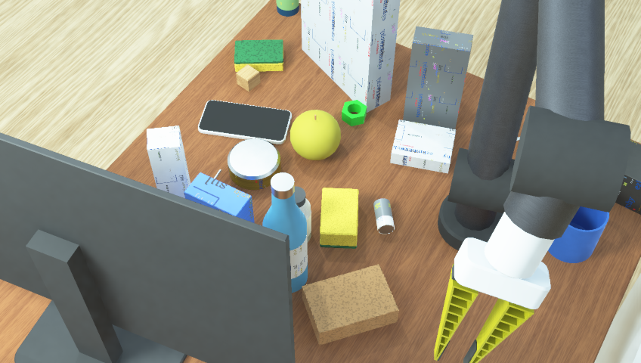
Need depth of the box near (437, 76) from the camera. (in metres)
Approx. 1.33 meters.
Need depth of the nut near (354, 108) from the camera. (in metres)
Approx. 1.44 meters.
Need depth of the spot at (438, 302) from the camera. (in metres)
Approx. 1.22 meters.
